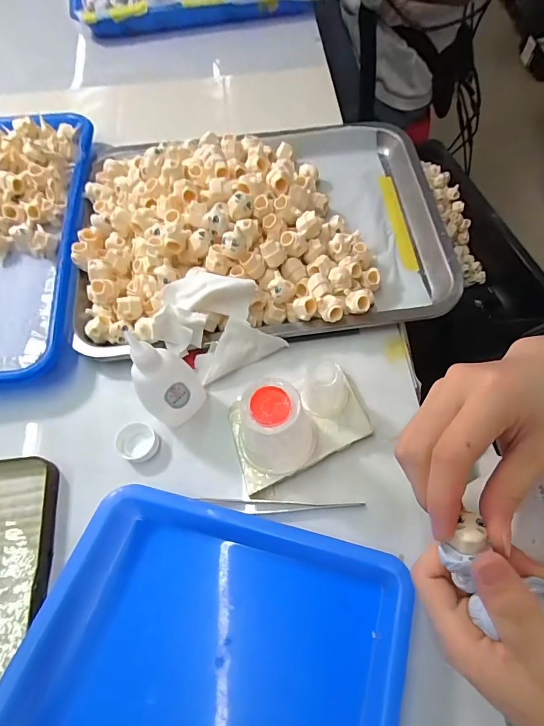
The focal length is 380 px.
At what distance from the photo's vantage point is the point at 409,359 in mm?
331

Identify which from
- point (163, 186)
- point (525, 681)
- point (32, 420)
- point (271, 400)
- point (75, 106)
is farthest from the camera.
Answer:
point (75, 106)

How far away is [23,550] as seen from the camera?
0.277 metres

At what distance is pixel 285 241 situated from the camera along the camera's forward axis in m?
0.350

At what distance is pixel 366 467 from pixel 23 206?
409 millimetres

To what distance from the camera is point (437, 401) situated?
0.603ft

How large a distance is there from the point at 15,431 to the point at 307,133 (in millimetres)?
416

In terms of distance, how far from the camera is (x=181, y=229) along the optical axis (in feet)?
1.168

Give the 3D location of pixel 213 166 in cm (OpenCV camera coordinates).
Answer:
(-4.5, -16.0, 37.3)

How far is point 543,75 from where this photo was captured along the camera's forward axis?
5.757ft

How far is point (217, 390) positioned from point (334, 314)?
0.117m

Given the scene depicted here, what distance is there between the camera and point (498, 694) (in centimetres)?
13.7

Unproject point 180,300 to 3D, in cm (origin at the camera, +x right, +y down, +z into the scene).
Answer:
(-6.9, -4.2, 33.0)

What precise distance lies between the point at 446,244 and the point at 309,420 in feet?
0.719

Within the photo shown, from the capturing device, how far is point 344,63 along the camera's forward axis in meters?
0.868

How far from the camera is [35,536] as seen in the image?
0.280 meters

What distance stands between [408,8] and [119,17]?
0.479 meters

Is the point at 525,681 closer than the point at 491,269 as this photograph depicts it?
Yes

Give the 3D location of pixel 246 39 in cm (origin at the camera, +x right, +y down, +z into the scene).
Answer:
(-2.3, -42.3, 61.5)

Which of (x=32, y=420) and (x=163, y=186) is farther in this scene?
(x=163, y=186)

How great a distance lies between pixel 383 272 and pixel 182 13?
471mm

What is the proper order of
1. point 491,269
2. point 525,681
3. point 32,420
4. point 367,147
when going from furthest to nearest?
point 491,269
point 367,147
point 32,420
point 525,681
